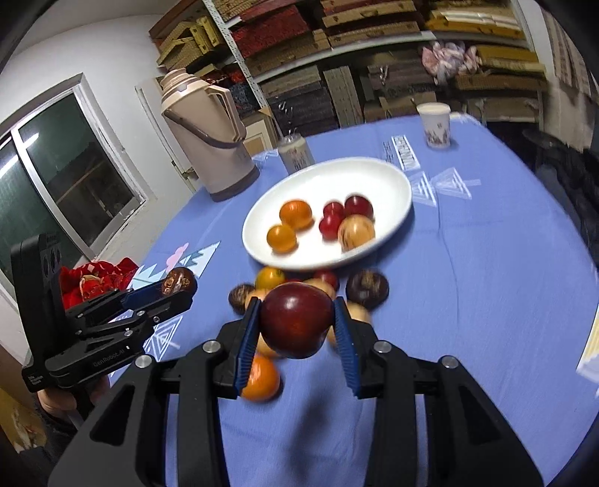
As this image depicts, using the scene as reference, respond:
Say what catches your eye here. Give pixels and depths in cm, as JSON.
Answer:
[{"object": "deep red apple-like fruit", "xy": [296, 324], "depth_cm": 10.4}]

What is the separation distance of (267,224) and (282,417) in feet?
0.952

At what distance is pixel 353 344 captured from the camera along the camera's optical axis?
8.0cm

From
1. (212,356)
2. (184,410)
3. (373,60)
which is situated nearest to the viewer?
(184,410)

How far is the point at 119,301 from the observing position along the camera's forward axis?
174mm

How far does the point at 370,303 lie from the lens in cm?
20.7

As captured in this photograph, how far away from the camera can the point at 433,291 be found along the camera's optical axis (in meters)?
0.198

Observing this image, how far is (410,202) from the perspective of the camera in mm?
251

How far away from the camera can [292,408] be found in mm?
171

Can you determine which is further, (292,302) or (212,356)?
(292,302)

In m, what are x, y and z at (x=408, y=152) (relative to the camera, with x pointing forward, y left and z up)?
(0.404, -0.230, 0.194)

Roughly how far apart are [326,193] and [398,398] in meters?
0.368

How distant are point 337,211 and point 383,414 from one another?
0.881 ft

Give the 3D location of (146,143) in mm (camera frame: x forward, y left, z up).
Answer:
(1216, 1024, 709)

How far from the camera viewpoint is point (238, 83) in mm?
1250

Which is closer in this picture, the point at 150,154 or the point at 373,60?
the point at 373,60

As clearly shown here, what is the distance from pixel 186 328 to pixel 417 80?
4.867ft

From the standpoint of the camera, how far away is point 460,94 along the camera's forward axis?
0.825 meters
